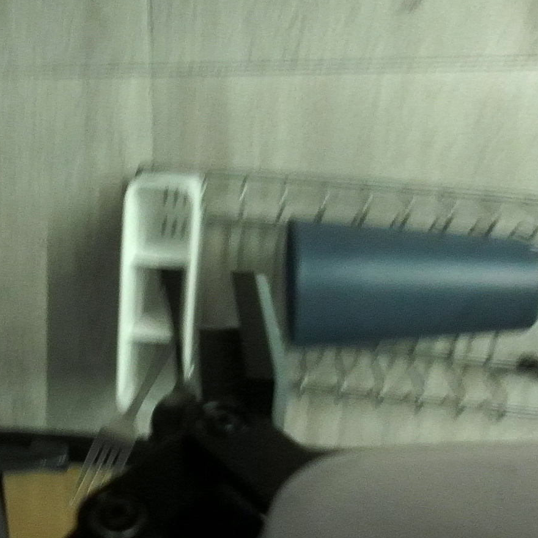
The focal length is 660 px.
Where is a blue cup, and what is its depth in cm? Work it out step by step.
Location: (386, 283)
Endpoints: (413, 337), (416, 231)
Apparent span = √((416 − 413)² + (337 − 231)²) = 106 px
Physical span ≈ 6.6 cm
Distance from the camera = focal length × physical span / apparent span = 660 × 6.6 / 106 = 41.1 cm
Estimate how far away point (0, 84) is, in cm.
48.9
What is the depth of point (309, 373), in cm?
50.8
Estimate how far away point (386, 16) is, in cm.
43.7
